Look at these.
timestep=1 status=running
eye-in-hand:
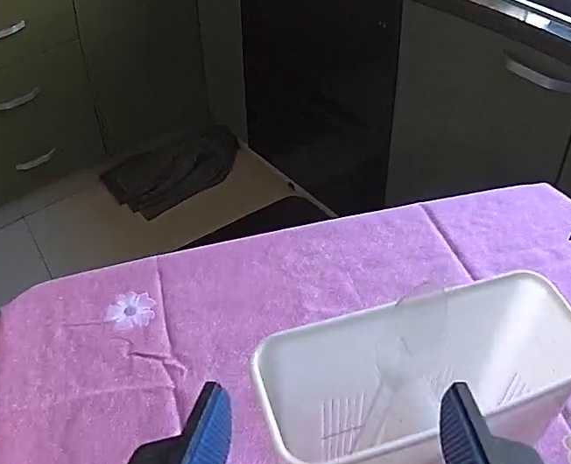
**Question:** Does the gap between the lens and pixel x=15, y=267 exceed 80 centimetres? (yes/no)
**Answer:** Yes.

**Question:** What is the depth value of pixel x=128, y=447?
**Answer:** 34.6 centimetres.

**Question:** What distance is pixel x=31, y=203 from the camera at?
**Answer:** 172.5 centimetres.

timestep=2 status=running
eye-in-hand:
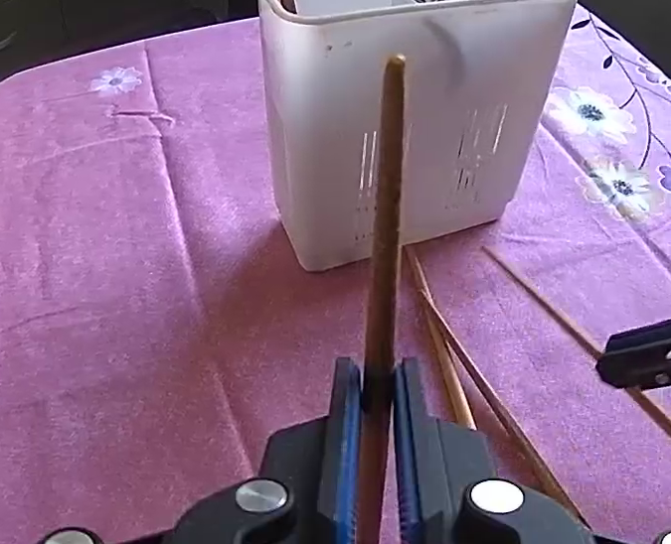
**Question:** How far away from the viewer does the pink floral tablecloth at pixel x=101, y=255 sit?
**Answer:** 34.2 centimetres.

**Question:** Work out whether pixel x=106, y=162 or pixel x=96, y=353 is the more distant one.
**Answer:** Pixel x=106, y=162.

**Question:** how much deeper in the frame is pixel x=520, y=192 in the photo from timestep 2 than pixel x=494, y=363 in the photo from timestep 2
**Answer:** 7.9 centimetres.

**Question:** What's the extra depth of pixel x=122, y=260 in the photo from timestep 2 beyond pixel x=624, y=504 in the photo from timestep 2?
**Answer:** 8.7 centimetres.

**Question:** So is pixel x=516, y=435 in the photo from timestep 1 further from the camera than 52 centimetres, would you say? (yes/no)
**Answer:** No.

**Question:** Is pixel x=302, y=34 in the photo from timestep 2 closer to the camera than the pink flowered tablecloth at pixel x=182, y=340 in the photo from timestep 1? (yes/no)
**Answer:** Yes.

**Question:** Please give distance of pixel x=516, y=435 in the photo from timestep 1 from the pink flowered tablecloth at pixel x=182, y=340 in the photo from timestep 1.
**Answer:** 27.2 centimetres.

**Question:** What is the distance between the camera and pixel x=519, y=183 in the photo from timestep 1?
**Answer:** 91.6 centimetres.

